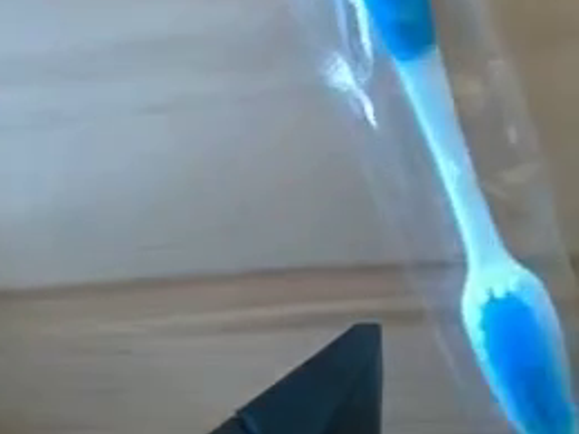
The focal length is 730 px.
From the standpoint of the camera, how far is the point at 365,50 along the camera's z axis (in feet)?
0.37

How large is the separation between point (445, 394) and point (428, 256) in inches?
0.98

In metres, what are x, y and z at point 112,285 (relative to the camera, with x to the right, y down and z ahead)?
(-0.029, 0.012, 0.130)

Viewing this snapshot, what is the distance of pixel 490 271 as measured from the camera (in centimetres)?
11.3

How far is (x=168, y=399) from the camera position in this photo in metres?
0.13

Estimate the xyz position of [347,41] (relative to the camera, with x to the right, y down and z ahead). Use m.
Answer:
(0.009, -0.027, 0.112)

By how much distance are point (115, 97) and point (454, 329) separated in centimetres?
6.7

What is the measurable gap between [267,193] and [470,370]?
0.04 meters

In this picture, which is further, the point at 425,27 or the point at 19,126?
the point at 19,126

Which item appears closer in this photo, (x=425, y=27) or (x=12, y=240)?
(x=425, y=27)

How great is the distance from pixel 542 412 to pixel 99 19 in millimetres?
94

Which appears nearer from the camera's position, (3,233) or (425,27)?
(425,27)

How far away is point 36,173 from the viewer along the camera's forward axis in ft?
0.42

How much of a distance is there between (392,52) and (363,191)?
2.2 cm

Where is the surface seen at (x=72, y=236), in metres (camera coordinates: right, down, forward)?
(-0.035, 0.003, 0.130)

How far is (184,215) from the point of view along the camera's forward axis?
12.5 cm

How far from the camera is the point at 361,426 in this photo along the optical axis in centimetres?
8.6

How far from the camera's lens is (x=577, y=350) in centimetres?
11.4

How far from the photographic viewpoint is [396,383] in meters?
0.12

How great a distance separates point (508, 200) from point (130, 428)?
0.08m

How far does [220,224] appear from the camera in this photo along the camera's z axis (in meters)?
0.12
